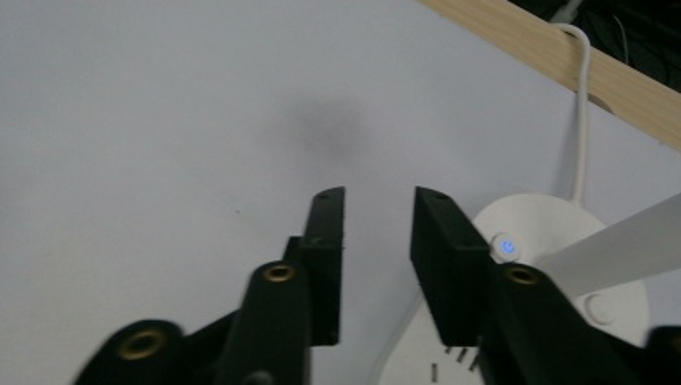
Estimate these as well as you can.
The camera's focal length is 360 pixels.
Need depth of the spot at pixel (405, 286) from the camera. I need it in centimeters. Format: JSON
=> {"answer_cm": 21.0}
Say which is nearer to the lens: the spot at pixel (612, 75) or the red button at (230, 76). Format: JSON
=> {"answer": null}
